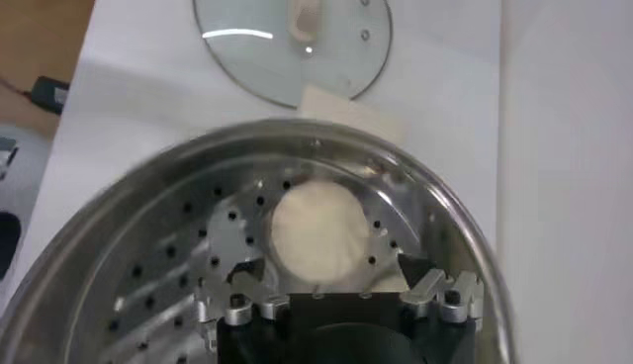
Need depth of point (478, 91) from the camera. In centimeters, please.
53.3 cm

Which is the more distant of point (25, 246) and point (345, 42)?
Point (345, 42)

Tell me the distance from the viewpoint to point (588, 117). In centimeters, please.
55.0 cm

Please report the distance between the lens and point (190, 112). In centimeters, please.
40.1 cm

